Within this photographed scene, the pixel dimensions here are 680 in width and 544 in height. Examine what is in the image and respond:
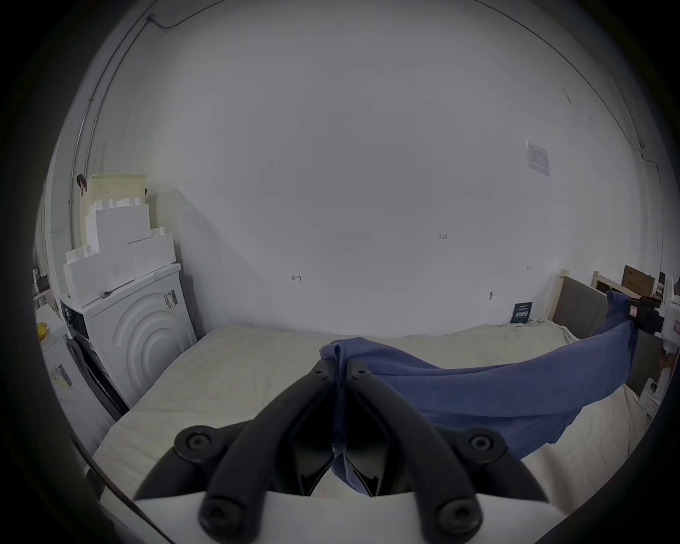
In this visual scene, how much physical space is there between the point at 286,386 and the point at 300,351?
0.201 metres

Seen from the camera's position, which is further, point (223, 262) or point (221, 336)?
point (223, 262)

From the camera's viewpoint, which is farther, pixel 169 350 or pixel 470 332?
pixel 470 332

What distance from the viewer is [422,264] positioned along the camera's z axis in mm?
838

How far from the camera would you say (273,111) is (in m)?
0.680

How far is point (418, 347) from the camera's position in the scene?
0.793m

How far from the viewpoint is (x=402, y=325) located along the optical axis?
3.003ft

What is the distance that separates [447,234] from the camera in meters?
0.793

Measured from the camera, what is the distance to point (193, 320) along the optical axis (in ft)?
3.302

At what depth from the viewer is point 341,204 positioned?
0.791 m

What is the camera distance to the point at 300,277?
34.96 inches

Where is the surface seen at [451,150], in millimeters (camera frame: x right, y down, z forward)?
(485, -534, 686)

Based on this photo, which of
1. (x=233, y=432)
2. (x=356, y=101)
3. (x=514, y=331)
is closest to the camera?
(x=233, y=432)

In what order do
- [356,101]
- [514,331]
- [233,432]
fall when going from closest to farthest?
[233,432] < [356,101] < [514,331]

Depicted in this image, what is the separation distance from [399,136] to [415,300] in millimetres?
725

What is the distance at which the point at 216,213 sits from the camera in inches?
32.50

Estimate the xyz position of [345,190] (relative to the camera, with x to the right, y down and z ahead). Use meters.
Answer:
(0.021, -0.334, 0.773)

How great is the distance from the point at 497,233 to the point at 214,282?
56.90 inches

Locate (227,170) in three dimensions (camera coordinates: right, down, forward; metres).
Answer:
(-0.526, -0.478, 0.765)

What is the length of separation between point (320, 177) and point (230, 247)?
53.4 cm

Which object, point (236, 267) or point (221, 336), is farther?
point (236, 267)

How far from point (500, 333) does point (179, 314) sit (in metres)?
1.614

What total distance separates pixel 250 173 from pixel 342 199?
43.5 cm
